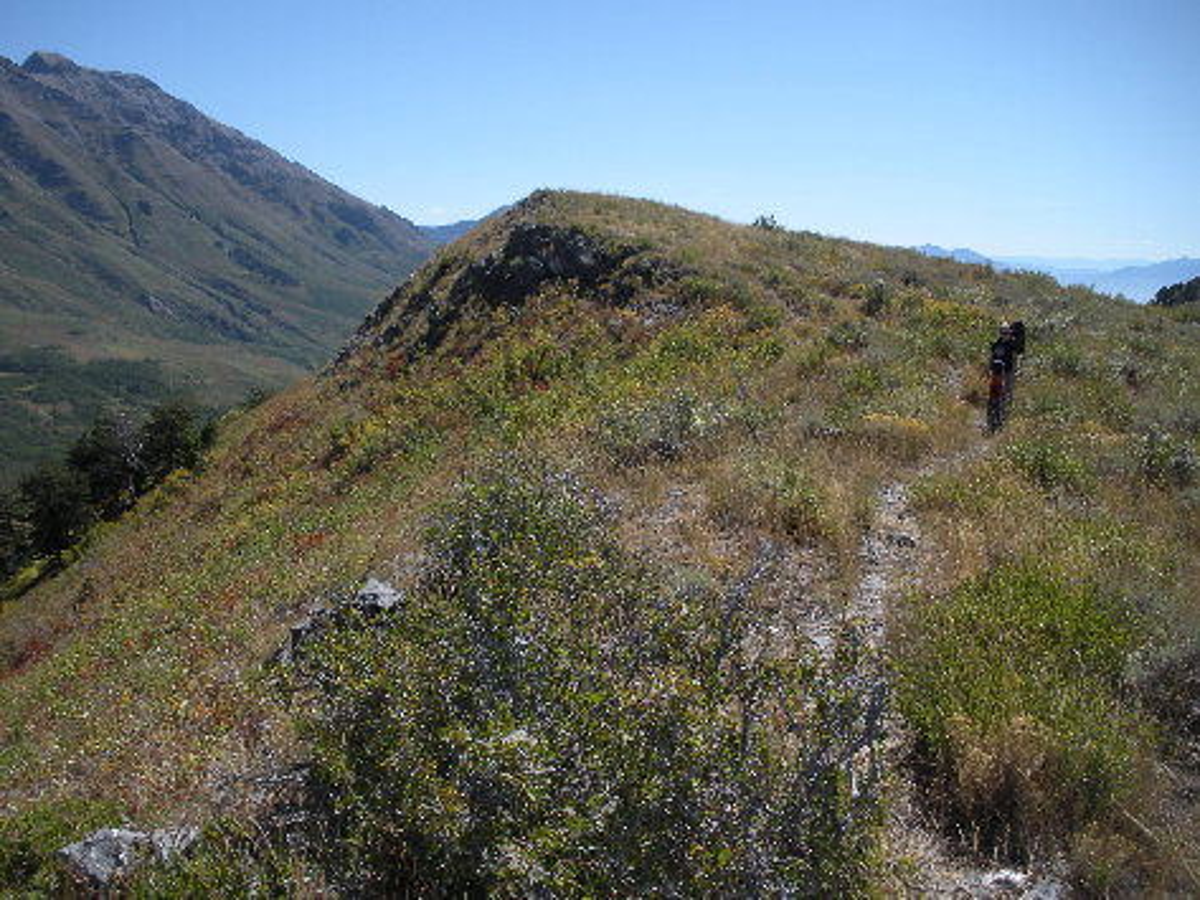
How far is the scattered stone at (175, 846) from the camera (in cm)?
378.6
